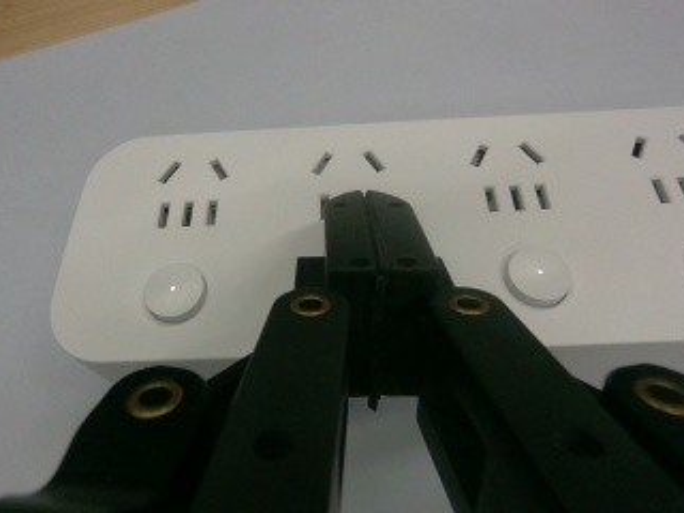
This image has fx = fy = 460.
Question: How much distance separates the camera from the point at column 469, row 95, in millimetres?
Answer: 183 millimetres

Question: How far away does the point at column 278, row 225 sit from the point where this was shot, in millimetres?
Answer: 117 millimetres

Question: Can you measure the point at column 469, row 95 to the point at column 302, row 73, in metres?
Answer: 0.069 metres

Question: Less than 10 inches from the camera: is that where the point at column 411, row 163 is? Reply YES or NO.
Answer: YES

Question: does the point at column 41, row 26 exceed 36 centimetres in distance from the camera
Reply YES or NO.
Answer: NO

